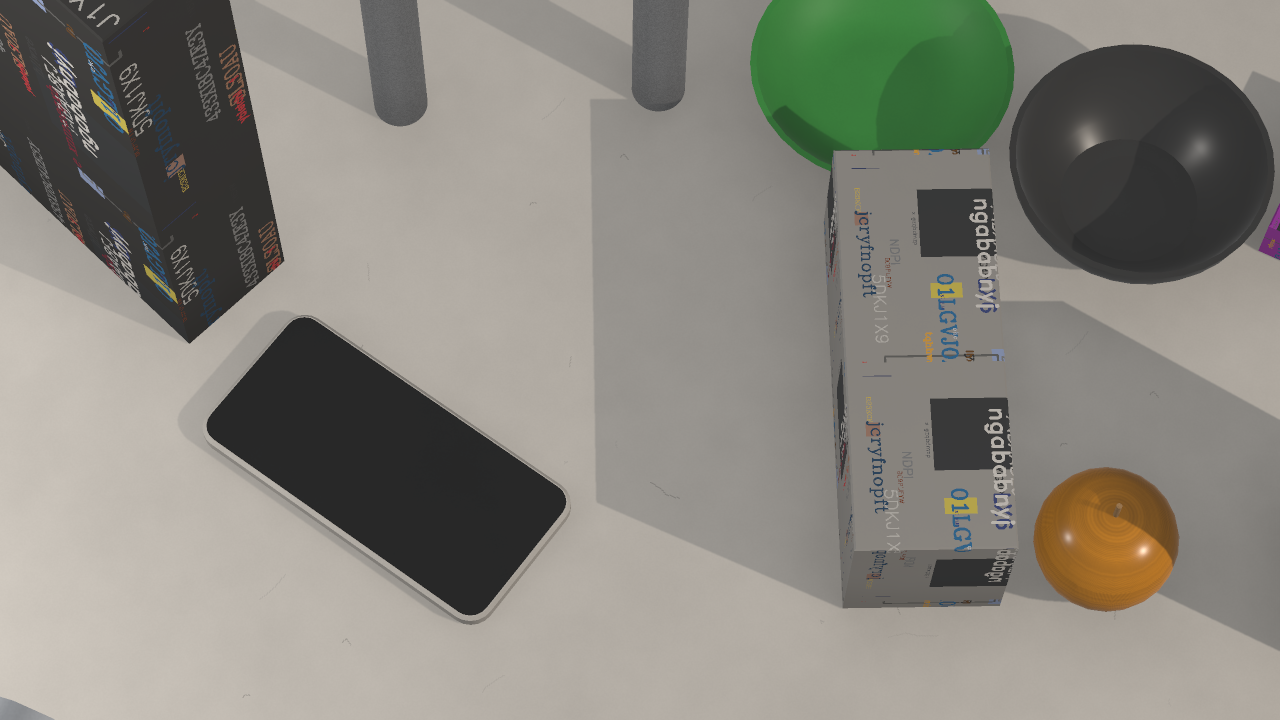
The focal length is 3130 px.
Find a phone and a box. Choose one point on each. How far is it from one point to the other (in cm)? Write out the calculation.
Phone: at (387, 469), depth: about 138.8 cm
Box: at (918, 380), depth: about 133.9 cm
Offset in the image plane: about 23.4 cm
Depth offset = 138.8 - 133.9 = 4.9 cm
Distance = sqrt(offset in the image plane^2 + depth offset^2) = sqrt(23.4^2 + 4.9^2) = 23.9 cm
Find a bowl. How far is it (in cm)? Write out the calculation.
Pixel: (1141, 163)
Edge pixels: (1049, 72), (1230, 253)
Size in the image = sqrt((1230 - 1049)^2 + (253 - 72)^2) = 256 px
Physical size: about 11.7 cm
Distance from the camera = focal length * physical size / size in the image = 3130 * 11.7 / 256 = 143.1 cm
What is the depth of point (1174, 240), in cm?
144.3
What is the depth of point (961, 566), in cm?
132.7
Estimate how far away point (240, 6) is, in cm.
149.5
